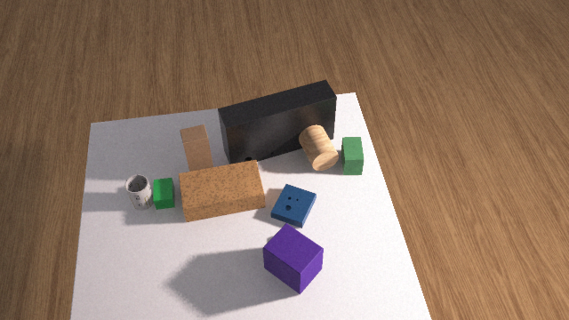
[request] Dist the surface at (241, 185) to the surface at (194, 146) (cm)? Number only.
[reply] 10.4
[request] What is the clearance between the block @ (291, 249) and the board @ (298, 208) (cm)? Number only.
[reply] 3.9
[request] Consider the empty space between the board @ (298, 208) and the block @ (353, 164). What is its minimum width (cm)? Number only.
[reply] 7.3
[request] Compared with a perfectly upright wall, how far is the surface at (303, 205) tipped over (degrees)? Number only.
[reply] 89
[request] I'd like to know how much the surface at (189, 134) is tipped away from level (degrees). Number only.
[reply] 0
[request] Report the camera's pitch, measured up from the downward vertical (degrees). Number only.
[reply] 40
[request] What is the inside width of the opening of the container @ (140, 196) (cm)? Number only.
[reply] 3.6
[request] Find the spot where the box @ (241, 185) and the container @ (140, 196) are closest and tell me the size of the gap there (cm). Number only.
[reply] 5.1
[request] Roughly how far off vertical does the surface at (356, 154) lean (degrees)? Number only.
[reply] 90
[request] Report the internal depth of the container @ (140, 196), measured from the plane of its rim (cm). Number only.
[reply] 5.0
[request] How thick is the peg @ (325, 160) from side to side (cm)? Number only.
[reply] 5.1
